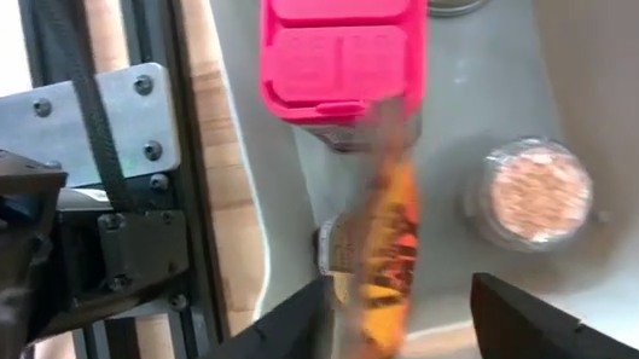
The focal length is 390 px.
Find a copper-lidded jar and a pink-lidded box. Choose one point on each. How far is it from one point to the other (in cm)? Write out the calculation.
Copper-lidded jar: pixel (534, 194), depth ≈ 12.4 cm
Pink-lidded box: pixel (341, 54), depth ≈ 10.7 cm
Gap across the image ≈ 7.1 cm
Depth gap = 12.4 - 10.7 = 1.7 cm
Distance = sqrt(gap across the image^2 + depth gap^2) = sqrt(7.1^2 + 1.7^2) = 7.3 cm
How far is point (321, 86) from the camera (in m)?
0.11
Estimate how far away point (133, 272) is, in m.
0.14
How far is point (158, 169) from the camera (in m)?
0.18
